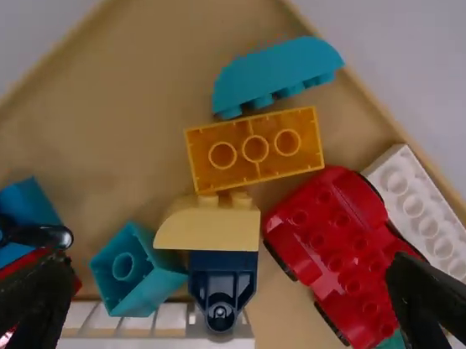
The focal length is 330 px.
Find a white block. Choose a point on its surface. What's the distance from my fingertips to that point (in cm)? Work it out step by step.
Where the fingertips would meet: at (228, 269), depth ≈ 9.5 cm
White block: at (425, 215), depth ≈ 18.1 cm
Ahead = object depth − fingertip depth = 18.1 − 9.5 = 8.6 cm
Right of the fingertips ≈ 11.0 cm
Down from the fingertips ≈ 0.1 cm
Straight-line distance = √(ahead² + right² + down²) = √(8.6² + 11.0² + 0.1²) = 14.0 cm
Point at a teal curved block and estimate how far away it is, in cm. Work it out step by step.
Pixel: (274, 75)
Edges: (212, 96), (336, 52)
Size in pixels = √((336 − 212)² + (96 − 52)²) = 132 px
Actual size ≈ 6.3 cm
Depth = focal length × actual size / size in pixels = 330 × 6.3 / 132 = 15.8 cm
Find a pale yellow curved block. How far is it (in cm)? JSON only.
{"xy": [207, 228], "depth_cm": 15.3}
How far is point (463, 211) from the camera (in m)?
0.19
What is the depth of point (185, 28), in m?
0.17
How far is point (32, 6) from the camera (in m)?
0.17
